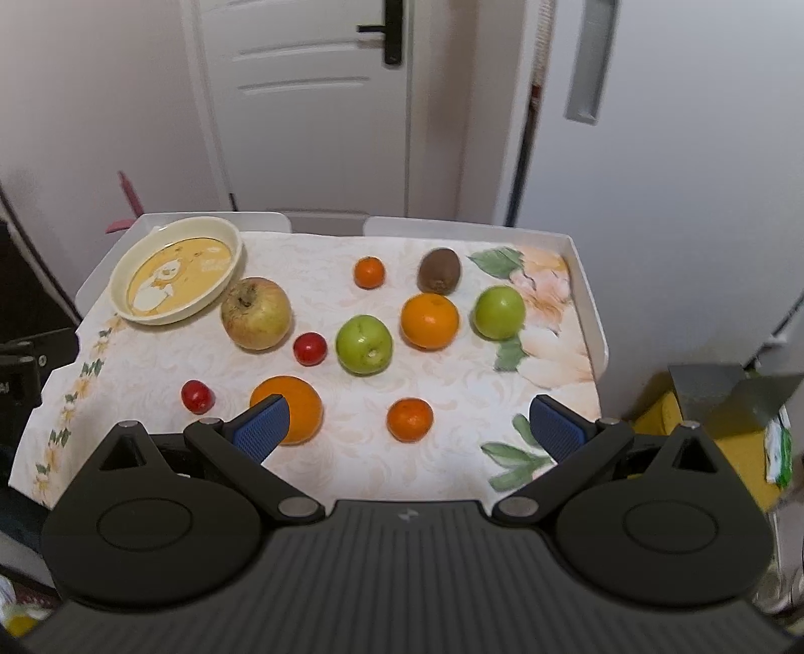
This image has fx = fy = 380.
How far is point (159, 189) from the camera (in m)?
1.03
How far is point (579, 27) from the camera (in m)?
0.31
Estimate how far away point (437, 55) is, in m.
0.97
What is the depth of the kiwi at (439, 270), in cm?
42.4
